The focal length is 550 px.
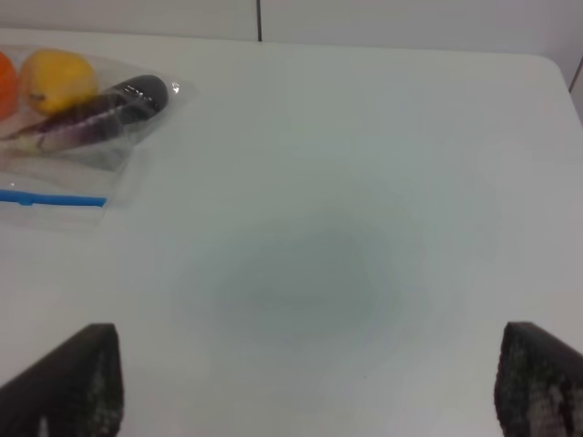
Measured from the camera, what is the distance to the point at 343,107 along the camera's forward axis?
616 mm

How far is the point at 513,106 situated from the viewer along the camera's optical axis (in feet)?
1.992

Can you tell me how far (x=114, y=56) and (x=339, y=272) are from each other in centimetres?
43.7

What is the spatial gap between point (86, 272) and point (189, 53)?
34.9 centimetres

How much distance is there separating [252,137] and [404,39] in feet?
0.835

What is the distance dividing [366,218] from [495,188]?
0.128 m

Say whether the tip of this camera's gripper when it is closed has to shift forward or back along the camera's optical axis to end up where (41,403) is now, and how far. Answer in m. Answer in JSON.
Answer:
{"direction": "back", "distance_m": 0.024}

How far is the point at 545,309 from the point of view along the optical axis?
0.428 meters

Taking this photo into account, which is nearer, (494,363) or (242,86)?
(494,363)

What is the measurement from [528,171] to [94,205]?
1.362 feet

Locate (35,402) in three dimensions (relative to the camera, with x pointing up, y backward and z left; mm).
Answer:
(-31, -94, 43)

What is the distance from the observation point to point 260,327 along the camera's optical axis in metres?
0.425

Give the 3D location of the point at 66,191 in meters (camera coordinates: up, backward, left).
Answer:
(0.029, -0.531, 0.213)

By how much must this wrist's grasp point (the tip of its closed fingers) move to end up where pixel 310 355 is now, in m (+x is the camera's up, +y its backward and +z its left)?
(-0.068, -0.288, -0.011)

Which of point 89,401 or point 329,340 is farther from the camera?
point 329,340

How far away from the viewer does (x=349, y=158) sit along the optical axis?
0.556m

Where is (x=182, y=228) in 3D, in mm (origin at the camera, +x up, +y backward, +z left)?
(-5, -498, 97)

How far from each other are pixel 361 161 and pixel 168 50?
31.7cm

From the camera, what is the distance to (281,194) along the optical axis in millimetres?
523

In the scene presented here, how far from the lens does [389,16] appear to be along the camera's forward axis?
2.216 feet

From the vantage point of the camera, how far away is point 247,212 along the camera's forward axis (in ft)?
1.669

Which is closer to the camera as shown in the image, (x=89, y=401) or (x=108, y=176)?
(x=89, y=401)

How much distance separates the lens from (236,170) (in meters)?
0.548

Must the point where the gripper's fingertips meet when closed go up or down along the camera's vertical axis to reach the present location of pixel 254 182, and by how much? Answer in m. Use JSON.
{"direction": "up", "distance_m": 0.070}

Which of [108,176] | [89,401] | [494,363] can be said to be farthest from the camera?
[108,176]

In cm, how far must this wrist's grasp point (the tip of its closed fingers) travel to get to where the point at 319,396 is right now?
28.1

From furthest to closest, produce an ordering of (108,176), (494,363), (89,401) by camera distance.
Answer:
(108,176) > (494,363) > (89,401)
